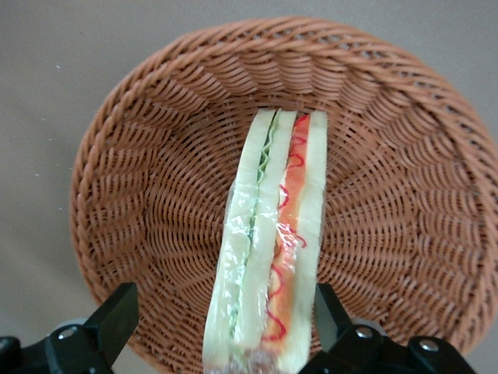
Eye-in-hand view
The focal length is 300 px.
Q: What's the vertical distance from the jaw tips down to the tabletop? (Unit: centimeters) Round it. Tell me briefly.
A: I'd estimate 10 cm.
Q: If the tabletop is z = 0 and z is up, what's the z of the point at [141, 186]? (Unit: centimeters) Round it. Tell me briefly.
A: It's 2 cm up.
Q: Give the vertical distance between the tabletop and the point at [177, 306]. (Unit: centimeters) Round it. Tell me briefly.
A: Its height is 2 cm.
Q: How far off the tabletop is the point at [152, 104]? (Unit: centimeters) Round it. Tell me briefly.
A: Its height is 4 cm.
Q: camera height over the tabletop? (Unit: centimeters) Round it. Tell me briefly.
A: It's 24 cm up.
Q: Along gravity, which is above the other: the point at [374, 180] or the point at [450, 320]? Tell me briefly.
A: The point at [450, 320] is higher.
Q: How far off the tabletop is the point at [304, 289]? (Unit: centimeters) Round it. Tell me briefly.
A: Its height is 11 cm.
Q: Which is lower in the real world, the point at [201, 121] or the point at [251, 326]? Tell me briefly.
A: It's the point at [201, 121].
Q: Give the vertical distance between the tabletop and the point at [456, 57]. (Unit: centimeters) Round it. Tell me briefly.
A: Its height is 0 cm.
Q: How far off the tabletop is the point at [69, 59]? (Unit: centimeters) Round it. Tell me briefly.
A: Its height is 0 cm.
